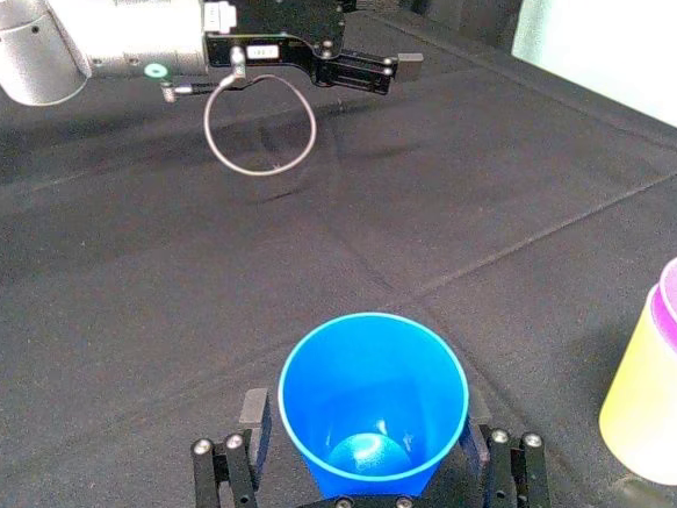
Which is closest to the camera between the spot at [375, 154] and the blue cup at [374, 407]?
The blue cup at [374, 407].
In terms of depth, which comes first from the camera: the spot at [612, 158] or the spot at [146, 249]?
The spot at [146, 249].
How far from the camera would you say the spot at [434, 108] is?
482 mm.
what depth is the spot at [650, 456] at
195 mm.
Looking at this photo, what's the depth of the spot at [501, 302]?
286 mm.
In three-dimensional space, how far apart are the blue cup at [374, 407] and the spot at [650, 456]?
120 mm.
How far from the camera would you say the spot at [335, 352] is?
182 mm.
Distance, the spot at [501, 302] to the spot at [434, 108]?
268 mm.
